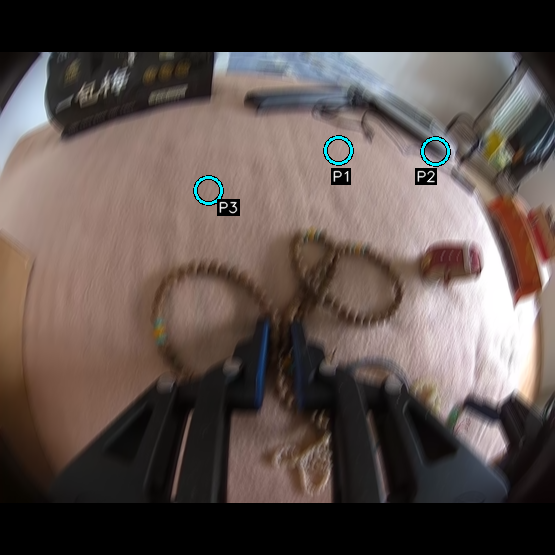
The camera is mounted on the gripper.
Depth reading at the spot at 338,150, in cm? 19.4
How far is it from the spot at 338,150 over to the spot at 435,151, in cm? 25.1
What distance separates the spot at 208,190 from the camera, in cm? 14.3
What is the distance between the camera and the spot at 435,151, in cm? 26.4
